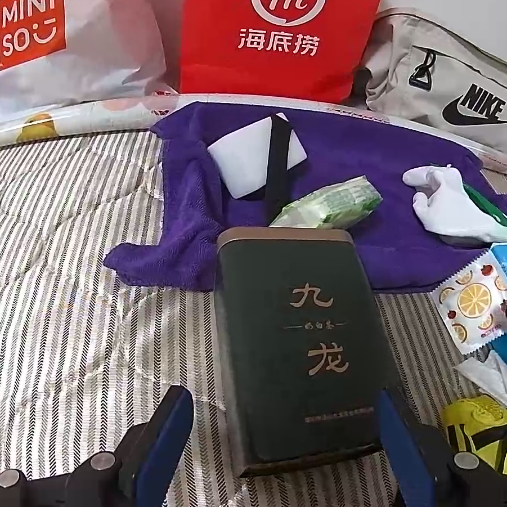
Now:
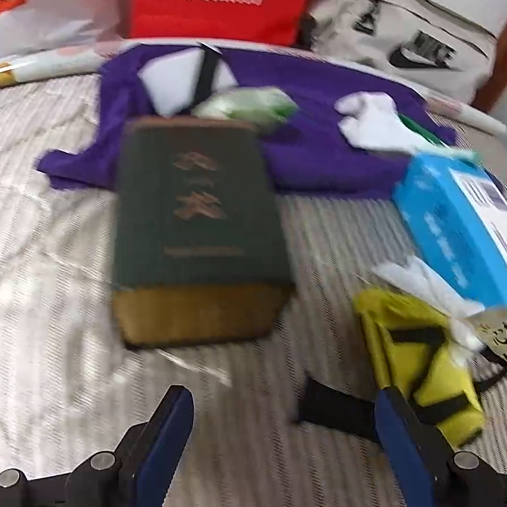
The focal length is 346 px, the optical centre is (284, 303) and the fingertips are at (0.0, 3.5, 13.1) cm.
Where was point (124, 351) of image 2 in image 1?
[236, 480]
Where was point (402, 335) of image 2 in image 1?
[482, 438]
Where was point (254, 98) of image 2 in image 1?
[344, 195]
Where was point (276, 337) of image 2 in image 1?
[376, 456]
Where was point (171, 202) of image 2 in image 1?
[296, 355]
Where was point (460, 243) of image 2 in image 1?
out of view
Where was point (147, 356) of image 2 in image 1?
[259, 482]
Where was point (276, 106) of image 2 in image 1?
[364, 200]
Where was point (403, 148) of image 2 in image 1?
[477, 234]
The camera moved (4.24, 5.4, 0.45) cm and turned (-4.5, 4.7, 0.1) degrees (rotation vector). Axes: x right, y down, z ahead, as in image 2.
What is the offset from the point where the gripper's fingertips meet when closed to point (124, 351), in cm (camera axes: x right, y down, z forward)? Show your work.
Same point in image 1: (236, 480)
Lens distortion: too large to triangulate
Estimated depth ≈ 16.6 cm
Right of the camera ≈ -8.4 cm
Down from the camera ≈ 2.5 cm
Offset = (right, down, depth) − fingertips = (-8.4, 2.5, 16.6) − (0.0, 3.5, 13.1) = (-8.4, -1.0, 3.5) cm
If I closed now, would that point be between the fingertips? no
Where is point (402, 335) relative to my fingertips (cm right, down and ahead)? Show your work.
Same point in image 1: (482, 438)
Lens distortion: too large to triangulate
Estimated depth ≈ 19.4 cm
Right of the camera ≈ 6.9 cm
Down from the camera ≈ 1.9 cm
Offset = (right, down, depth) − fingertips = (6.9, 1.9, 19.4) − (0.0, 3.5, 13.1) = (6.9, -1.6, 6.3) cm
If I closed now, would that point be between the fingertips? no
